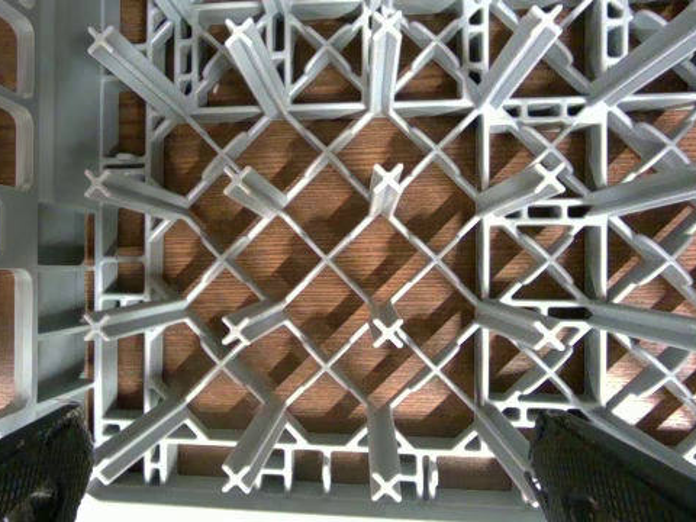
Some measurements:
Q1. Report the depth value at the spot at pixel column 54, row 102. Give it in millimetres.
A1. Roughly 209 mm from the viewpoint.

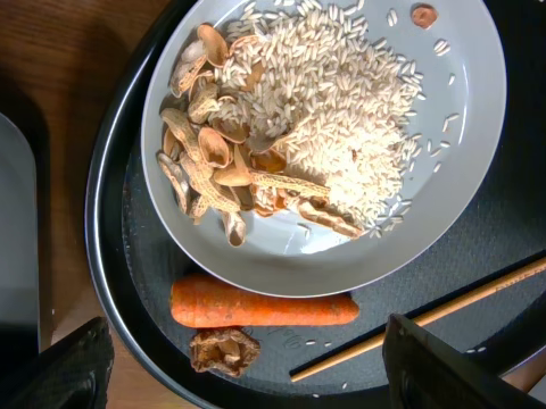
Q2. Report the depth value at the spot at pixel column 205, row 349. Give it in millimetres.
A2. Roughly 235 mm from the viewpoint.

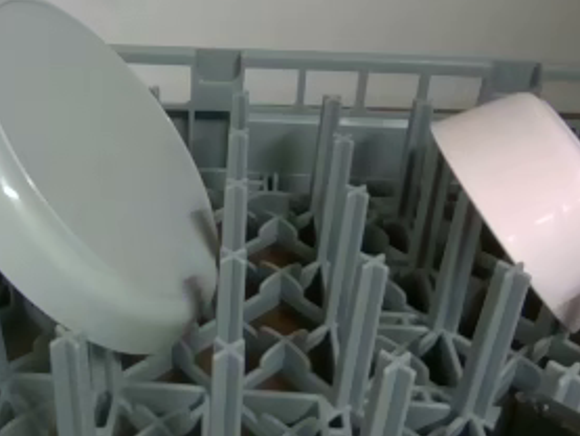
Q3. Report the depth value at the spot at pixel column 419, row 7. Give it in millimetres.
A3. Roughly 590 mm from the viewpoint.

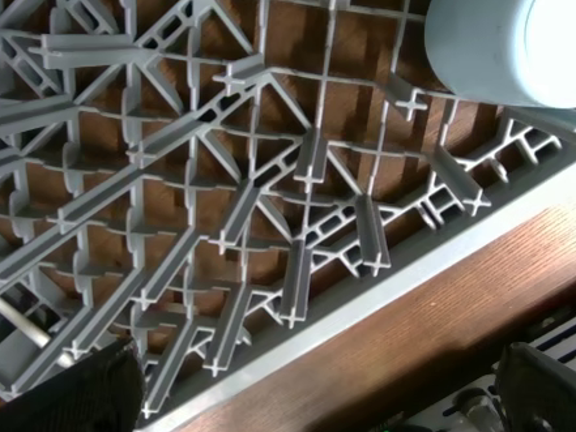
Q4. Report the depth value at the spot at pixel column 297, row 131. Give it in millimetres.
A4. Roughly 263 mm from the viewpoint.

